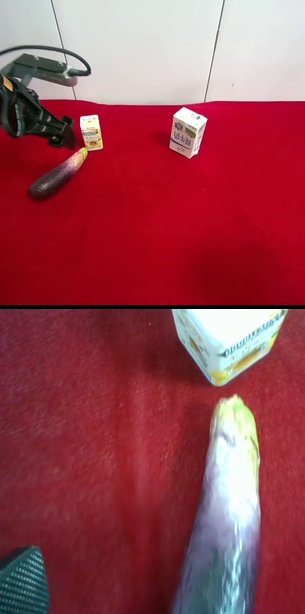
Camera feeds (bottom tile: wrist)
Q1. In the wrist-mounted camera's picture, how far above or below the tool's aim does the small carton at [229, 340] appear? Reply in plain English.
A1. Aligning the fingers with the small carton at [229, 340], as seen in the wrist camera, takes a vertical move of 55 mm up.

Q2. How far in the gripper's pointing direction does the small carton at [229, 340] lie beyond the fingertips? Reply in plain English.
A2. Measured along the approach axis, the fingertips are short of the small carton at [229, 340] by 77 mm.

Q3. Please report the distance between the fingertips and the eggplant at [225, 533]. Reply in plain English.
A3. Measured at the fingertips, my distance to the eggplant at [225, 533] is 83 mm.

